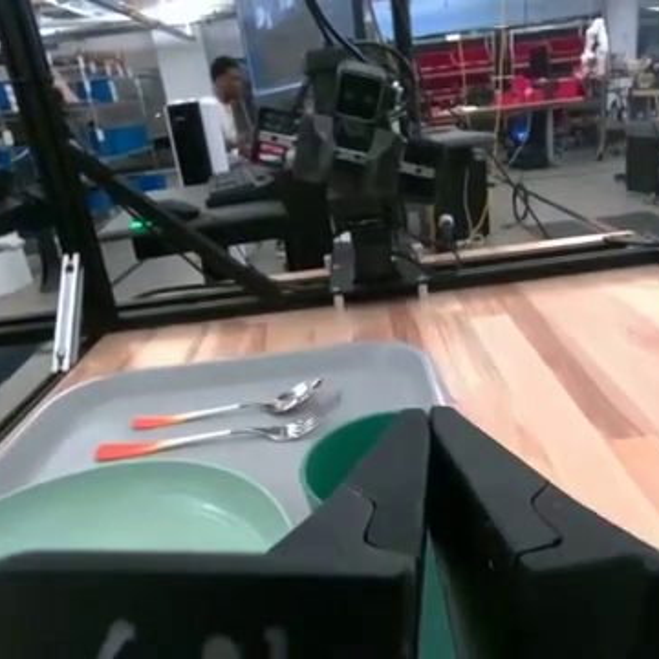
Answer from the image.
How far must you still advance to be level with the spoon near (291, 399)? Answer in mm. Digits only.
389
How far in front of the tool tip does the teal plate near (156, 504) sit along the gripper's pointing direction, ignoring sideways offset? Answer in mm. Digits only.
228
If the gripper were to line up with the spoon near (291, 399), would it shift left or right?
left
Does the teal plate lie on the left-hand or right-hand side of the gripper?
left
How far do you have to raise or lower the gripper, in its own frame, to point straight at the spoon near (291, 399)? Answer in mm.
down 194
